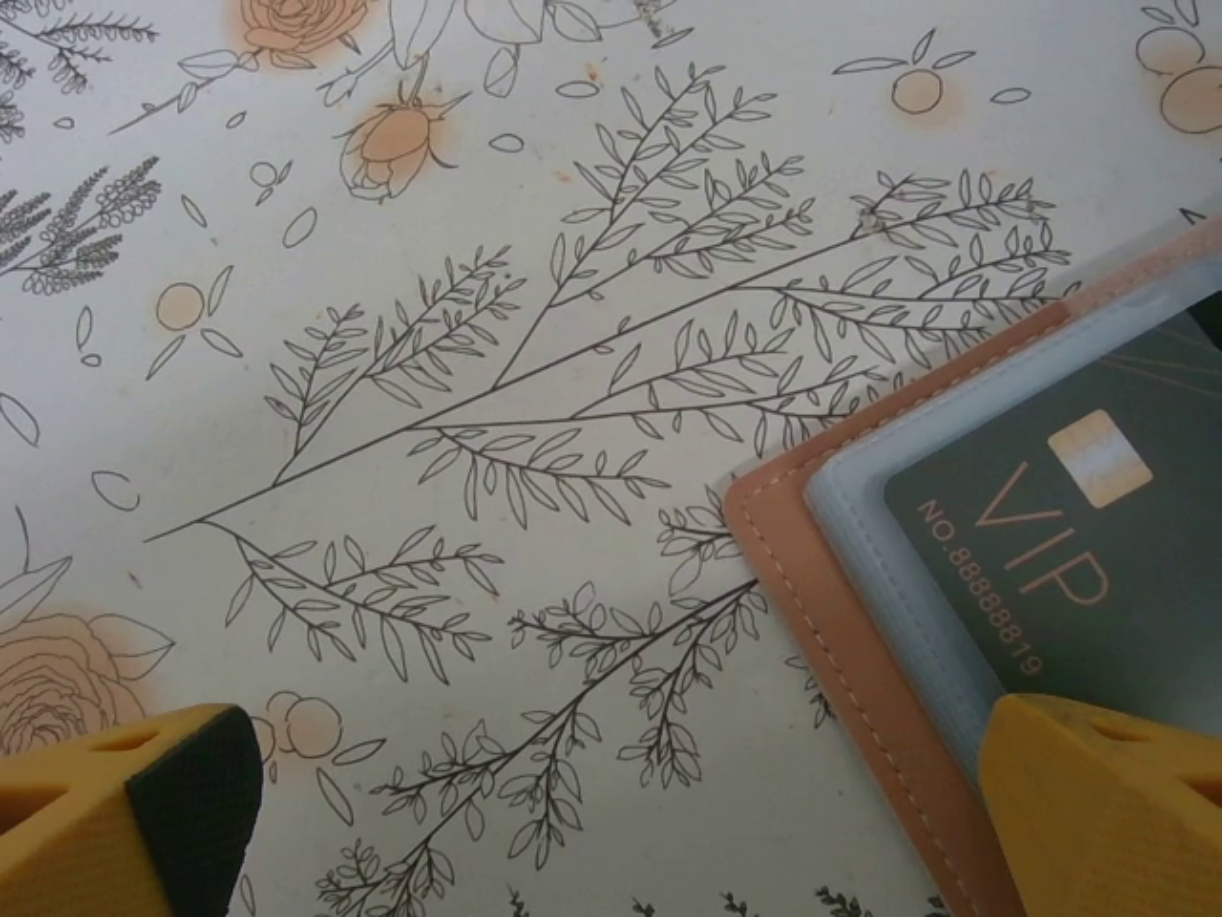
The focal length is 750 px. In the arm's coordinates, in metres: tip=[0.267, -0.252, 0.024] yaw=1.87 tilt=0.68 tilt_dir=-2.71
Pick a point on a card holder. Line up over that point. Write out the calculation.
Card holder: at (936, 801)
Spot straight below the gripper: (631, 723)
Gap right in the picture ≈ 0.042 m
Gap up in the picture ≈ -0.011 m
Picture right, in the arm's axes = (cos(yaw), sin(yaw)) = (cos(1.87), sin(1.87)) = (-0.295, 0.956)
Picture up, in the arm's axes = (-sin(yaw), cos(yaw)) = (-0.956, -0.295)
Move = gap right * picture right + gap up * picture up = 0.042 * (-0.295, 0.956) + (-0.011) * (-0.956, -0.295) = (-0.002, 0.043) m
Goal = tip + move = (0.267, -0.252) + (-0.002, 0.043) = (0.265, -0.209) m
Distance to move = sqrt((-0.002)^2 + 0.043^2) = 0.043 m
Lined up to begin with (within 0.02 m)? 0.043 >= 0.02, so no
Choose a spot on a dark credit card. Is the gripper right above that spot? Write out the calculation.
Dark credit card: at (1062, 524)
Spot straight below the gripper: (631, 723)
Gap right in the picture ≈ 0.059 m
Gap up in the picture ≈ 0.025 m
Picture right, in the arm's axes = (cos(yaw), sin(yaw)) = (cos(1.87), sin(1.87)) = (-0.295, 0.956)
Picture up, in the arm's axes = (-sin(yaw), cos(yaw)) = (-0.956, -0.295)
Move = gap right * picture right + gap up * picture up = 0.059 * (-0.295, 0.956) + 0.025 * (-0.956, -0.295) = (-0.041, 0.049) m
Goal = tip + move = (0.267, -0.252) + (-0.041, 0.049) = (0.226, -0.203) m
Distance to move = sqrt((-0.041)^2 + 0.049^2) = 0.064 m
Lined up (within 0.02 m)? 0.064 >= 0.02, so no
